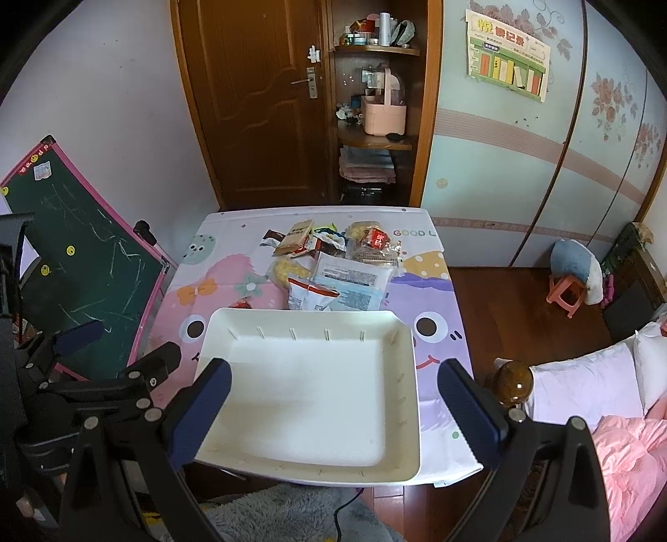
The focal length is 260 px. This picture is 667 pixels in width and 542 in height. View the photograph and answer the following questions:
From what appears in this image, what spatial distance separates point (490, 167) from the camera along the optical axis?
881mm

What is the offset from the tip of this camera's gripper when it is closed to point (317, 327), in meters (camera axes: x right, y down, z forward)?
(-0.030, 0.030, 0.288)

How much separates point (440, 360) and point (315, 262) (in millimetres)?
329

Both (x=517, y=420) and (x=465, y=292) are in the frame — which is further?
(x=465, y=292)

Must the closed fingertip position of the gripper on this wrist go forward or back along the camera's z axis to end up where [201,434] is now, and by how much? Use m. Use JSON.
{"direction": "back", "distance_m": 0.051}

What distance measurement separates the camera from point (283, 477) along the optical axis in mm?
244

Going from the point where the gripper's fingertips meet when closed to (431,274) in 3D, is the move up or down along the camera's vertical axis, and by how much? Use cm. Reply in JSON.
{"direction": "up", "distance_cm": 6.4}

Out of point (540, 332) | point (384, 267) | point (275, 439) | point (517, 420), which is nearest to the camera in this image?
point (517, 420)

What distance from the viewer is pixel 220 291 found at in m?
0.52

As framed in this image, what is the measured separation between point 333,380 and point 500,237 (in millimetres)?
1306

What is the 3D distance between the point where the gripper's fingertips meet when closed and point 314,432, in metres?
0.29

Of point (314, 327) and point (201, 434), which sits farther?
point (314, 327)

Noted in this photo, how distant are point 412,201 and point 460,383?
3.527 ft

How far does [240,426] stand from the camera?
35.0cm

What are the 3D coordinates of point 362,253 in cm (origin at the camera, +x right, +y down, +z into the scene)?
(5.6, -6.8, 51.1)

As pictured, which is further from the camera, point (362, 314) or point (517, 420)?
point (362, 314)

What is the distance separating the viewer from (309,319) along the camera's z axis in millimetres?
401

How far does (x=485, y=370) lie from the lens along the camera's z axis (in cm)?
103.6

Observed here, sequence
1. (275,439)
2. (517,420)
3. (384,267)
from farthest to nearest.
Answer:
(384,267)
(275,439)
(517,420)

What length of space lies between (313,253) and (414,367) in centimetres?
35.4

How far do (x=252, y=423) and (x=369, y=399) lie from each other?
19.4 cm

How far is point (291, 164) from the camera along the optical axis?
59.08 inches

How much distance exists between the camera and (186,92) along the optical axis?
40.12 inches

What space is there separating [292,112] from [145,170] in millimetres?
873

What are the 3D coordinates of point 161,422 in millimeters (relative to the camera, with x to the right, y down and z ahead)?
(-59, 46, 63)

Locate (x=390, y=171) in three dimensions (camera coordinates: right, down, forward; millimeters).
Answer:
(293, -602, 1205)

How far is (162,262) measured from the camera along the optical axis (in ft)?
2.46
